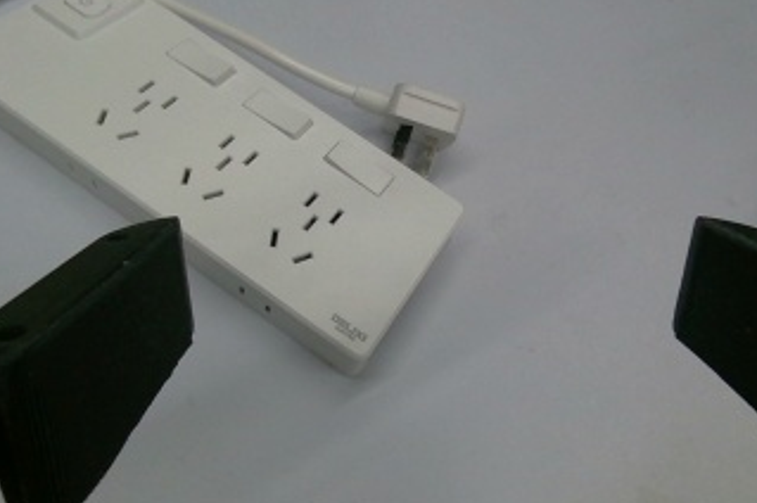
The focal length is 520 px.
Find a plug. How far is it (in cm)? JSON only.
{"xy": [425, 112], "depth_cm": 24.2}
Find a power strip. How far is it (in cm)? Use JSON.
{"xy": [153, 115], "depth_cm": 21.7}
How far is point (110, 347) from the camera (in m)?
0.071
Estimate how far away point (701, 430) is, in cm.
23.2
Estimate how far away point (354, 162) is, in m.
0.228
